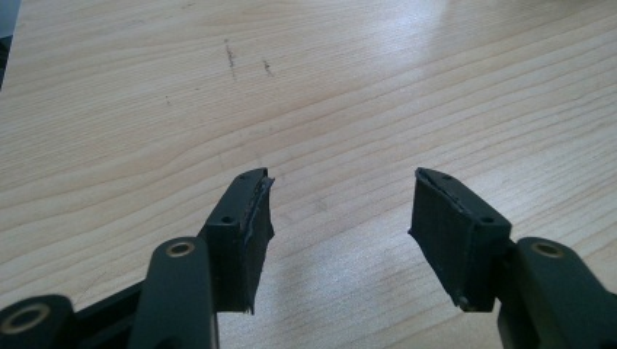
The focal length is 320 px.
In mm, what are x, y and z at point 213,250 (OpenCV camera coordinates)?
(-22, 17, 72)

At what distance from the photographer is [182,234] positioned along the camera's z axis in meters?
0.15

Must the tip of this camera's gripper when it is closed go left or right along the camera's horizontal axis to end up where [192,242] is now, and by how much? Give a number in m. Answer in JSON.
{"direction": "left", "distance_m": 0.035}

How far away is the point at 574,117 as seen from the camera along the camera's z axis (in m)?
0.16

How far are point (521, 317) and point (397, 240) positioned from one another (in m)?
0.07

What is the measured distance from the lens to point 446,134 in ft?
0.53

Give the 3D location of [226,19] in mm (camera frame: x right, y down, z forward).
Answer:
(-60, -113, 228)

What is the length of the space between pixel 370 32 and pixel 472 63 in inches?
2.60

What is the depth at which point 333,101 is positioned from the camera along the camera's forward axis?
7.06 inches

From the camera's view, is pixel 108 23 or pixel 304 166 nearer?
pixel 304 166

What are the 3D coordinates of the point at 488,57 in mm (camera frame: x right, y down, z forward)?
(107, -70, 187)

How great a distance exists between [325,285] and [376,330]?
0.083 feet

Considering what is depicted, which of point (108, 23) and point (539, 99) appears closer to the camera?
point (539, 99)

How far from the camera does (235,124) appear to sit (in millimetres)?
177

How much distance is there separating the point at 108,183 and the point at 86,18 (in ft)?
0.54

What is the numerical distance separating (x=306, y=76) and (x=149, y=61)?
0.357 ft

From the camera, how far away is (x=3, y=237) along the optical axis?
15.3cm

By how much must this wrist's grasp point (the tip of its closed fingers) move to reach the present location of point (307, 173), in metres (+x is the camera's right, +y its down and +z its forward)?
(-0.010, -0.008, 0.043)

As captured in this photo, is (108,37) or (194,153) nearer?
(194,153)

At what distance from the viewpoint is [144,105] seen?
191mm

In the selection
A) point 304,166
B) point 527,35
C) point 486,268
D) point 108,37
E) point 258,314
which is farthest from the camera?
point 108,37

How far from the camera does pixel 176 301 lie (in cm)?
5.4

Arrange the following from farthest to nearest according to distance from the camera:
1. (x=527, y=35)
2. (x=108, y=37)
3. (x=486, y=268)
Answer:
1. (x=108, y=37)
2. (x=527, y=35)
3. (x=486, y=268)

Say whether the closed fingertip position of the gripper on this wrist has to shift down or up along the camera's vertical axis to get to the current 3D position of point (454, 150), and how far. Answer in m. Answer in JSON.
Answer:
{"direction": "up", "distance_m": 0.020}

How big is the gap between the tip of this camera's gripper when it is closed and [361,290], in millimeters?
43

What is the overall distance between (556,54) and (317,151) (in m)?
0.15

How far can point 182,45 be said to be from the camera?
217mm
